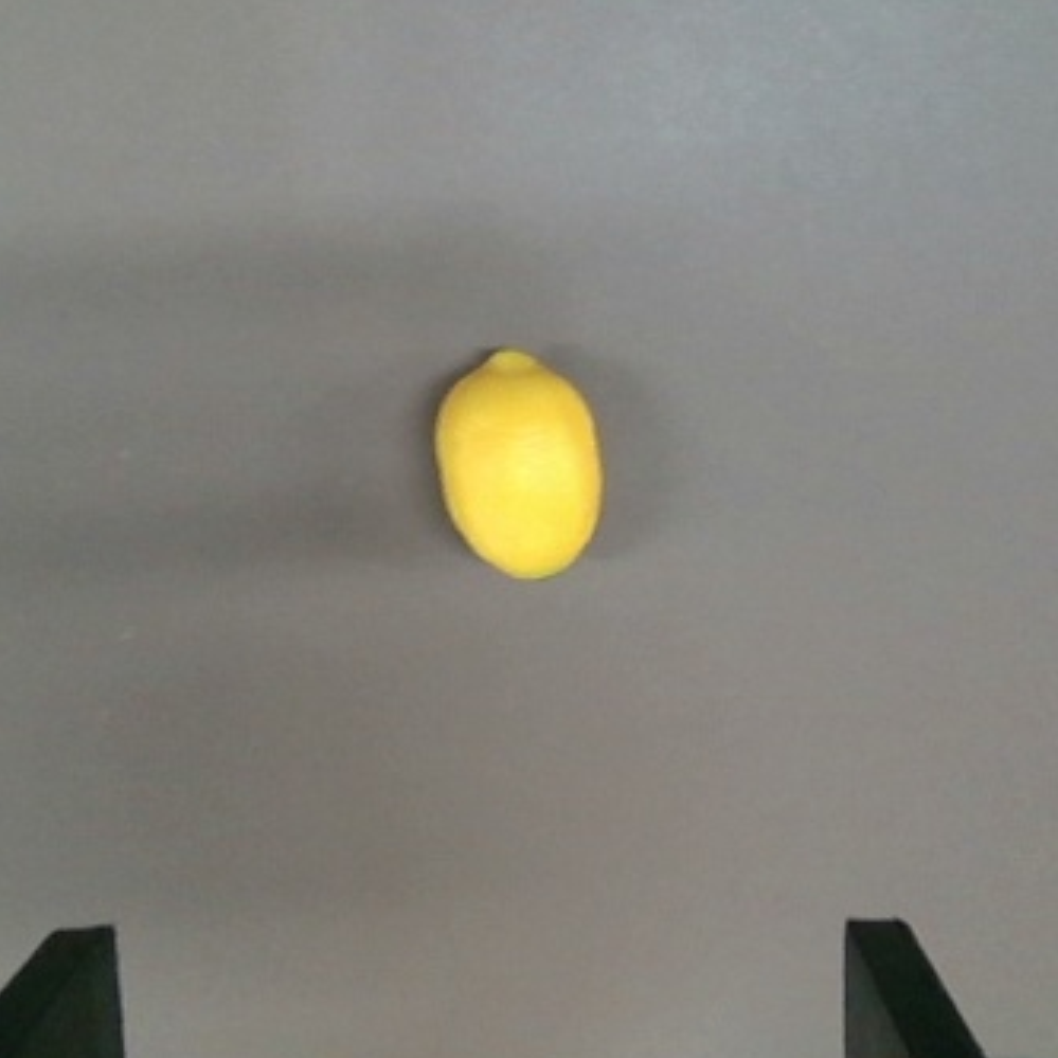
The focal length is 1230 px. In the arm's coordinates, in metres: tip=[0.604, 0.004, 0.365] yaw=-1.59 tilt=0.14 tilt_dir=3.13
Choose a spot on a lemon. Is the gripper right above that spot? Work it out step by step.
Lemon: pixel (516, 436)
Going straight down, the gripper lands at: (525, 450)
Offset right in the picture ≈ -0.003 m
Offset up in the picture ≈ 0.005 m
Picture right, in the arm's axes = (cos(yaw), sin(yaw)) = (cos(-1.59), sin(-1.59)) = (-0.019, -1.000)
Picture up, in the arm's axes = (-sin(yaw), cos(yaw)) = (1.000, -0.019)
Move = offset right · picture right + offset up · picture up = -0.003 · (-0.019, -1.000) + 0.005 · (1.000, -0.019) = (0.005, 0.003) m
Goal = tip + move = (0.604, 0.004) + (0.005, 0.003) = (0.609, 0.007) m
Length of the move = √(0.005² + 0.003²) = 0.006 m
Lined up (within 0.02 m)? 0.006 < 0.02, so yes
